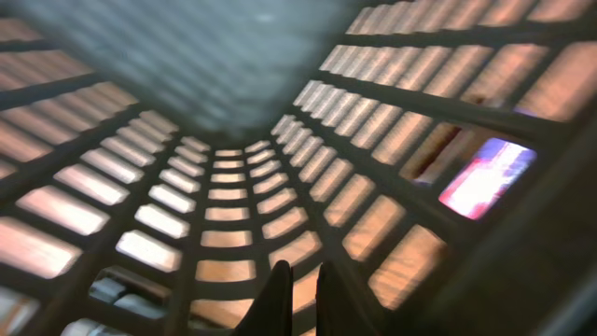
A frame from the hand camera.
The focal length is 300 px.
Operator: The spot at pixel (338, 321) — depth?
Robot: Approximately 6.1cm.
